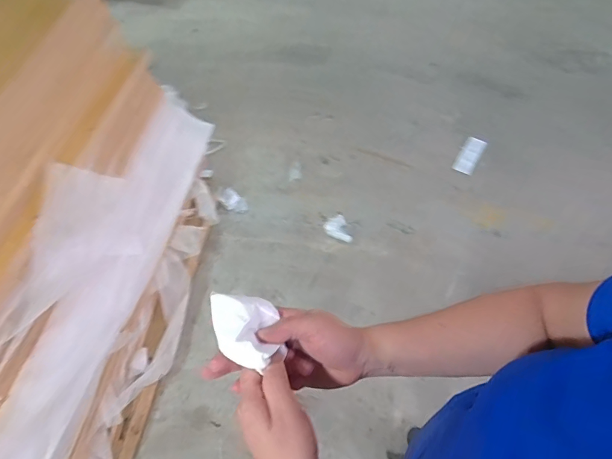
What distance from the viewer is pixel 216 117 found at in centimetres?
197.6

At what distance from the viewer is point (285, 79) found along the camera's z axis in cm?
212.0

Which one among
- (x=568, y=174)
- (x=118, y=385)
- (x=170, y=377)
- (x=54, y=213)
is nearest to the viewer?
(x=54, y=213)

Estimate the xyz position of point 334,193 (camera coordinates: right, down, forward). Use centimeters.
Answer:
(12.3, -15.5, 169.1)

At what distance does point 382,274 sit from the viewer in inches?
56.84

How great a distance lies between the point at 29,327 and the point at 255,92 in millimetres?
1545

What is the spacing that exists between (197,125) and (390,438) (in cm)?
122.0

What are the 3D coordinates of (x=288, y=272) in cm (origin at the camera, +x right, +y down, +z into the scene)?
(-6.6, 17.0, 158.0)

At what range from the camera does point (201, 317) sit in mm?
1512

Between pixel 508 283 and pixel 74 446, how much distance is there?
1.443 meters

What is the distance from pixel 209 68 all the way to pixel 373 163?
3.330ft

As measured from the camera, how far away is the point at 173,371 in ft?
4.752

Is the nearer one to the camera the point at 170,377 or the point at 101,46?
the point at 101,46

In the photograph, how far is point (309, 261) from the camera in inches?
62.35

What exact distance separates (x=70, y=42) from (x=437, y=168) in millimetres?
1323

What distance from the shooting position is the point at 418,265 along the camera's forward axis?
146.8cm

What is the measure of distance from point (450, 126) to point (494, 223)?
1.815 ft

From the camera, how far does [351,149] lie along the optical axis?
1.780m

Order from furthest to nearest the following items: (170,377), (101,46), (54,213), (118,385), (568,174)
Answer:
(568,174) > (170,377) > (118,385) > (101,46) > (54,213)

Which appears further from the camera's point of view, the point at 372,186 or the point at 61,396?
the point at 372,186

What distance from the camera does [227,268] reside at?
5.210ft

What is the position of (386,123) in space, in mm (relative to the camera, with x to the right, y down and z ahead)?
(380, -497, 1835)

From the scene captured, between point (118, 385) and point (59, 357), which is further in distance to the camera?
point (118, 385)
